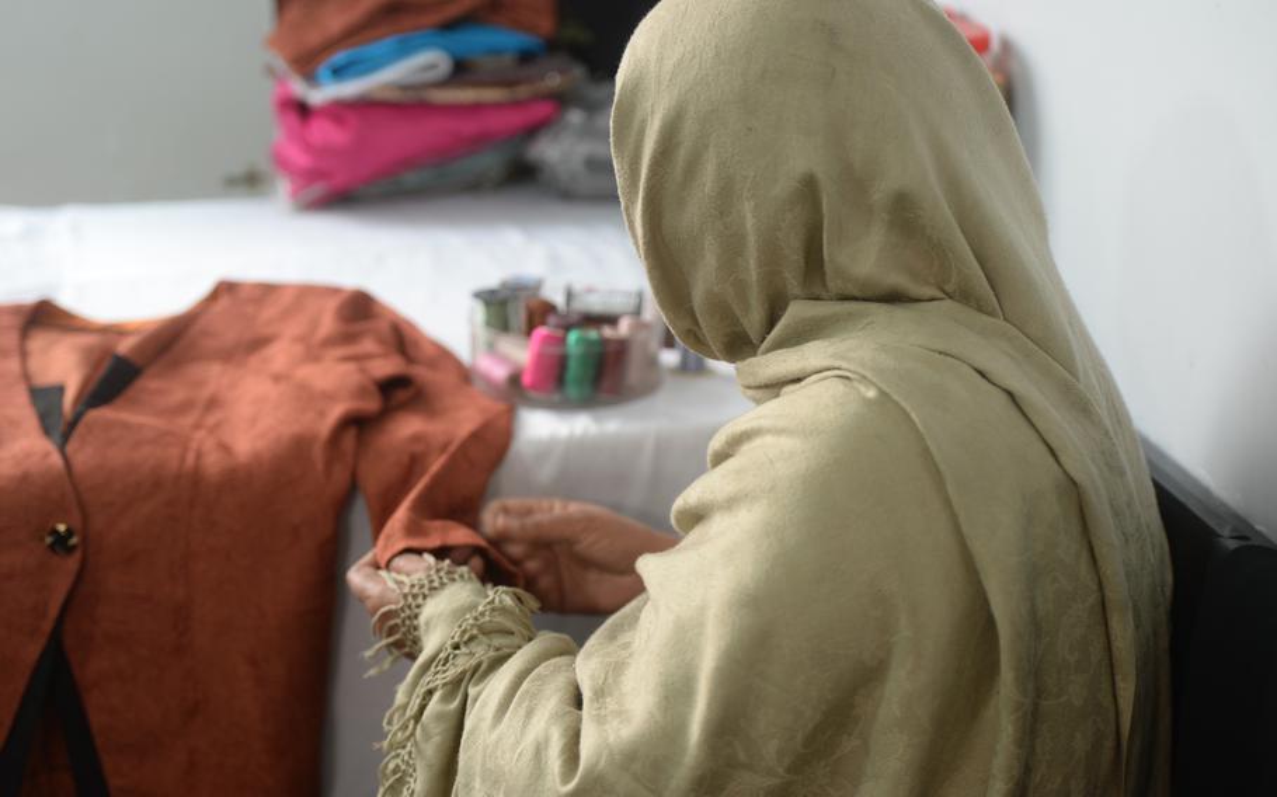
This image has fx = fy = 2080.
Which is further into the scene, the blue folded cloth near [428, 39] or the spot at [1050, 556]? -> blue folded cloth near [428, 39]
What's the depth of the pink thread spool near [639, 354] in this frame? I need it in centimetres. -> 192
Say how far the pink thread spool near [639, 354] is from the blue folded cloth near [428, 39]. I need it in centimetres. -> 84
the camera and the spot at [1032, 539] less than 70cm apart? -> No
